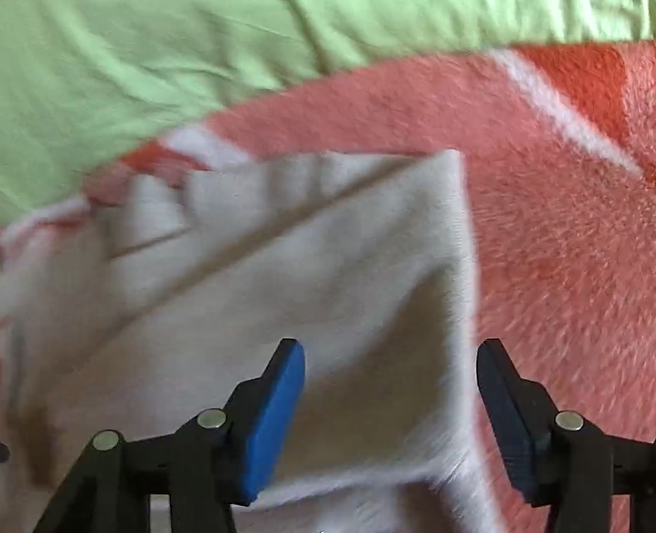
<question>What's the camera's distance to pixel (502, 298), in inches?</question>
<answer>~6.7 inches</answer>
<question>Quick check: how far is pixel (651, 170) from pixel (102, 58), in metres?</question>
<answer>~0.384 metres</answer>
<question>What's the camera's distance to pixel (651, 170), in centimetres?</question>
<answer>~15.9 centimetres</answer>
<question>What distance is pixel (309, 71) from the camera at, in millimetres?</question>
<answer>~233 millimetres</answer>
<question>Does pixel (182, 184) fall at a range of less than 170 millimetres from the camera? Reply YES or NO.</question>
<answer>NO</answer>
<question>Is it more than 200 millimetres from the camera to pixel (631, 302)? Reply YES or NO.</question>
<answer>NO</answer>
